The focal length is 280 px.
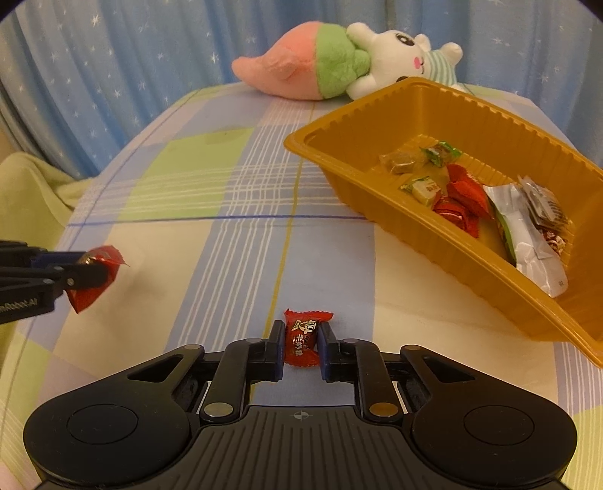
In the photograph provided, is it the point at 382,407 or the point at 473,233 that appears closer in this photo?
the point at 382,407

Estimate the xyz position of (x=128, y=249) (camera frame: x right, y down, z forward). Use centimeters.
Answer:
(-18.5, -1.3, 26.3)

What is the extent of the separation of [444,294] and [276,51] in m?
0.353

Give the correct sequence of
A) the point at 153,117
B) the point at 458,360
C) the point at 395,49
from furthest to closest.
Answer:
the point at 153,117 → the point at 395,49 → the point at 458,360

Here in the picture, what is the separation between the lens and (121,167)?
381mm

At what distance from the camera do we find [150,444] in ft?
0.136

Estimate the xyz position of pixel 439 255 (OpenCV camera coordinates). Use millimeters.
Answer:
(97, -4, 181)

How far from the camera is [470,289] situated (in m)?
0.182

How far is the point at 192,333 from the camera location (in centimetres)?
19.7

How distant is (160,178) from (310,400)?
1.064ft

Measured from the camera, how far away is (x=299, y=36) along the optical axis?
0.309 meters

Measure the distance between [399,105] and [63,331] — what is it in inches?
17.04

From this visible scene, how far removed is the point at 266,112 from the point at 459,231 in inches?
14.38

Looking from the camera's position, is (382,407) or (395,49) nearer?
(382,407)

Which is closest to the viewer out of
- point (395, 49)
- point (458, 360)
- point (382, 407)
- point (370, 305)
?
point (382, 407)

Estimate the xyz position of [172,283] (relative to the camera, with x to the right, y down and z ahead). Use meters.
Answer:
(-0.111, 0.020, 0.227)

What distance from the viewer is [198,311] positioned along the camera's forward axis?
208 millimetres

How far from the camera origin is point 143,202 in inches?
12.06

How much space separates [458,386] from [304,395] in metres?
0.119

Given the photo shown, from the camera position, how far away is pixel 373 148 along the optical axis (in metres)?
0.260

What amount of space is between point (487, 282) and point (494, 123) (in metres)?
0.194

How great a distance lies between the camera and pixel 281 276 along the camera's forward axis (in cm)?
21.5

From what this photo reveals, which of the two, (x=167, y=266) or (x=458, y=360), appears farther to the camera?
(x=167, y=266)
